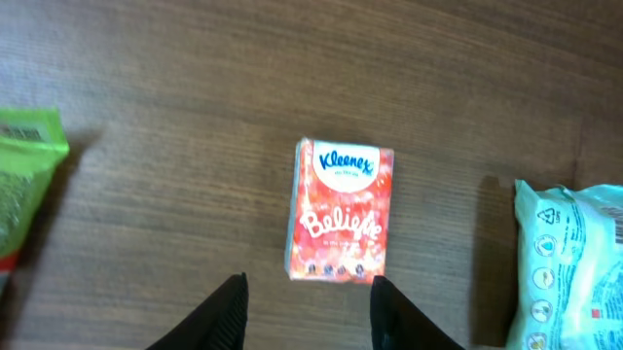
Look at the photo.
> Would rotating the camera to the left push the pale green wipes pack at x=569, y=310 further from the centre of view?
yes
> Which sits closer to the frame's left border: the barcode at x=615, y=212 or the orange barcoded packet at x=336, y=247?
the orange barcoded packet
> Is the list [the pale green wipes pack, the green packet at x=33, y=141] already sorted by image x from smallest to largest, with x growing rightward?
no
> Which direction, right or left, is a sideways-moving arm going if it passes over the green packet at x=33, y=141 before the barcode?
right
